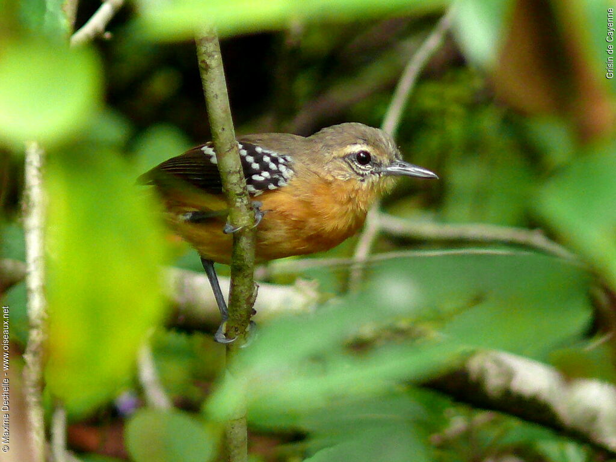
Question: Depth to the bird located at (282, 191), please. Answer in inches. Reply in plain English.
Answer: 12.0 inches from the camera.

Question: From the bird located at (282, 191), how far is the vertical plant stem located at (393, 127), in inches? Reply in plain English.
Answer: I get 3.7 inches.

Question: I'd like to know the width of the vertical plant stem located at (393, 127). Answer in inches. Reply in plain English.
Answer: It's about 0.2 inches across.

Question: Tell me the distance from the camera to the vertical plant stem located at (393, 127). Answer in inches. Reply in plain English.
Answer: Approximately 15.2 inches.

